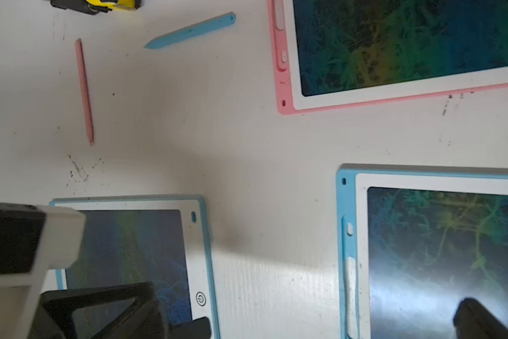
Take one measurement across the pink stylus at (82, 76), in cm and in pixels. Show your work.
Real span: about 11.9 cm
Edges: (77, 39), (92, 144)
Span in the image = sqrt((92 - 77)^2 + (144 - 39)^2) = 106 px
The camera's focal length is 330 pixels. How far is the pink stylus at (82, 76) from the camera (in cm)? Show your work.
Distance = focal length * real span / span in the image = 330 * 11.9 / 106 = 37.0 cm
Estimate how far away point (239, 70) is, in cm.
28.8
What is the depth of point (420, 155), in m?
0.223
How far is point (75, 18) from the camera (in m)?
0.394
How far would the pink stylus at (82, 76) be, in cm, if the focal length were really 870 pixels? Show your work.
Distance = focal length * real span / span in the image = 870 * 11.9 / 106 = 97.7 cm
